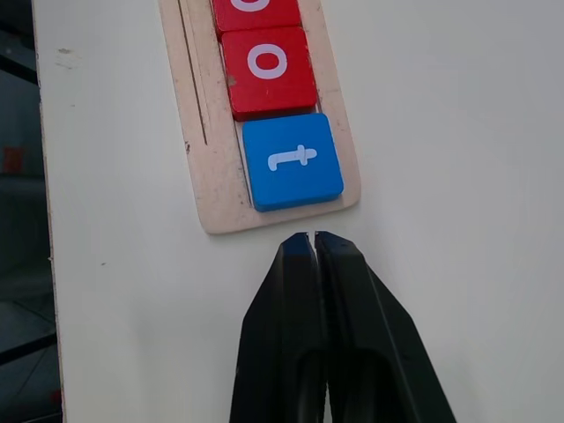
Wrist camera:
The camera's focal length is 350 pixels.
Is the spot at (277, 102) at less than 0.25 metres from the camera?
yep

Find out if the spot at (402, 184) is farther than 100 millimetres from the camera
yep

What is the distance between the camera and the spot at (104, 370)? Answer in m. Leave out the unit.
0.12

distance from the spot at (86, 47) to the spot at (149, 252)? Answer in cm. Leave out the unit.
8

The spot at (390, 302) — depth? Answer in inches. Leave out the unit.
3

